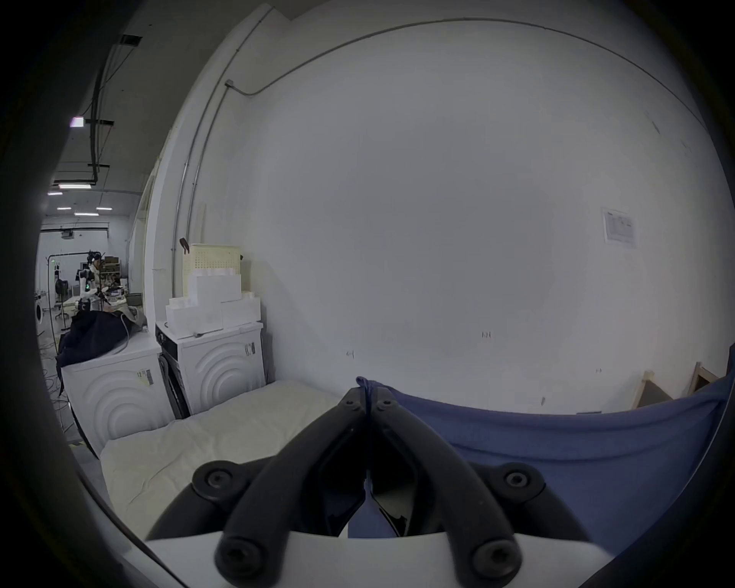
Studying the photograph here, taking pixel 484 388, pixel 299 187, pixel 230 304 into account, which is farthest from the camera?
pixel 299 187

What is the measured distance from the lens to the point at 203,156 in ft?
4.335

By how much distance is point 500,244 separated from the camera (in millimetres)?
757

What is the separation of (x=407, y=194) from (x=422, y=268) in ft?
1.137

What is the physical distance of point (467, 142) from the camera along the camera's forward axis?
760mm

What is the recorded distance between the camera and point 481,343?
81.2 cm

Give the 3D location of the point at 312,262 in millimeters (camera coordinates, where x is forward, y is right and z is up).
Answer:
(1179, -314, 178)

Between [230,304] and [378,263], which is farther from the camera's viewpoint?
[230,304]

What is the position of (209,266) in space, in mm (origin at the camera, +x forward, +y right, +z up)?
(1081, -960, 172)

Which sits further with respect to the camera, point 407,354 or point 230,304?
point 230,304

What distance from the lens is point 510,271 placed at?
747 millimetres

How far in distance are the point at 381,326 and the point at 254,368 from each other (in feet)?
2.792

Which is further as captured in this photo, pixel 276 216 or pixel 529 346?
pixel 276 216

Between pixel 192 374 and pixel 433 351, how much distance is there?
1.181m

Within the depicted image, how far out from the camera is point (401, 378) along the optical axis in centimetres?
97.8

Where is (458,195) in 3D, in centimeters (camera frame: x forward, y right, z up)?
(81.4, 38.4, 42.4)

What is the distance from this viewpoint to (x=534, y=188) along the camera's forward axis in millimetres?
660

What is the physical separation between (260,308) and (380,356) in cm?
94.1

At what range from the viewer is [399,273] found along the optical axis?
96.1 centimetres

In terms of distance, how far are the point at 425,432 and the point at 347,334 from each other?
3.466 feet

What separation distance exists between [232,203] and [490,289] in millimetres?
2030

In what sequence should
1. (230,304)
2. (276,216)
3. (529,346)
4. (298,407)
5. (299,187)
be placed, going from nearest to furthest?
(529,346) < (298,407) < (230,304) < (299,187) < (276,216)

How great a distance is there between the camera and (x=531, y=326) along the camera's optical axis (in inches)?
28.13
